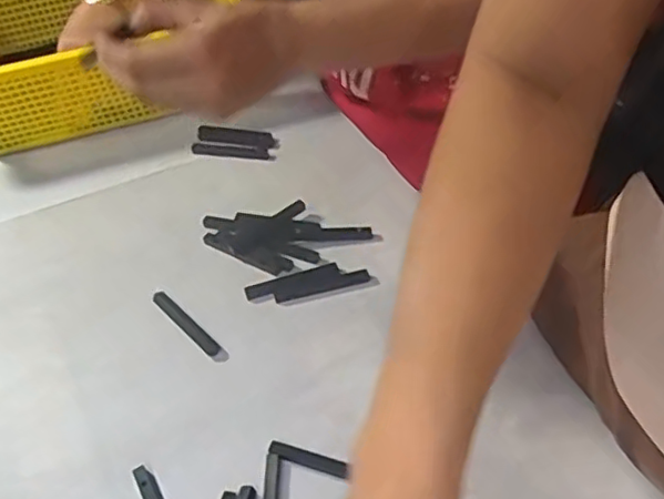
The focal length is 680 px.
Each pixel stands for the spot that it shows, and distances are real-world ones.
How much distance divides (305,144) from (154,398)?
11.38 inches

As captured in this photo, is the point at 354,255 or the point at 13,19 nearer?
the point at 354,255

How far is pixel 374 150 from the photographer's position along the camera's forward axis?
0.62 m

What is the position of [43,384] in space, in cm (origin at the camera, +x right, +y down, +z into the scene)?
(-21.5, 10.1, 50.2)

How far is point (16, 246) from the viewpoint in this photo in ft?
1.94

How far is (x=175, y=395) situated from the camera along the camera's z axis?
481 millimetres

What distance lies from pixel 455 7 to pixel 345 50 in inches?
2.83

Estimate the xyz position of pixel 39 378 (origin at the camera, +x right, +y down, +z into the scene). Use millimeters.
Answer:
(-219, 97, 505)

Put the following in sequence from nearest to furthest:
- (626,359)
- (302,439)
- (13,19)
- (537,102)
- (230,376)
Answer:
(537,102) < (626,359) < (302,439) < (230,376) < (13,19)

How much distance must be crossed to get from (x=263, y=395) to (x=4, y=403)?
19.3 cm

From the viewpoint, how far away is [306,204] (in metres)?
0.59

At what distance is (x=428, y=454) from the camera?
0.25 meters

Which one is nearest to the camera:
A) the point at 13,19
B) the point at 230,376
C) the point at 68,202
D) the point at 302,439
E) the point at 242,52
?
the point at 242,52

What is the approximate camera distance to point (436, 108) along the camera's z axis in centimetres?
53.6

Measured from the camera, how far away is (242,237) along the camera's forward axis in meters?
0.56

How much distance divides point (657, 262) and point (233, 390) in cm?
29.0

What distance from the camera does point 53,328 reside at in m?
0.53

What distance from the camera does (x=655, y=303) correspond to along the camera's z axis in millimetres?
327

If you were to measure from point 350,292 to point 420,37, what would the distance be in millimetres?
201

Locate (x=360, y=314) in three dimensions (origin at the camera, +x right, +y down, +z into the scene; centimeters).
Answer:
(2.2, 4.9, 51.1)

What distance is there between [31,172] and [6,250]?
0.11m

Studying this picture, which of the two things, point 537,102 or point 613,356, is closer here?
point 537,102

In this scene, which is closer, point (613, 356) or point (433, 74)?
point (613, 356)
